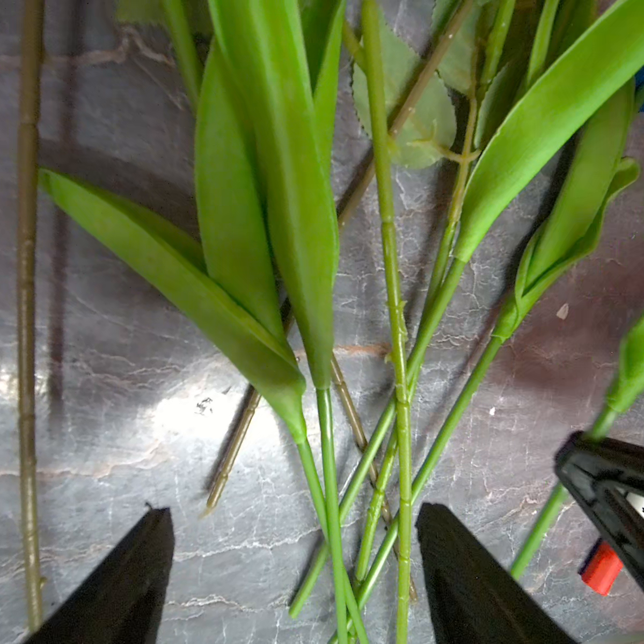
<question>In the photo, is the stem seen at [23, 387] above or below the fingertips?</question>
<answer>Above.</answer>
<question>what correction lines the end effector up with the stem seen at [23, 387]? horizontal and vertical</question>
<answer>Left 3.3 inches, up 0.8 inches.</answer>
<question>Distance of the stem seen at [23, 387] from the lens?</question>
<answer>4.3 inches.</answer>
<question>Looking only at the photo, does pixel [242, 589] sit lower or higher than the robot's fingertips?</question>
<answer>Lower.</answer>
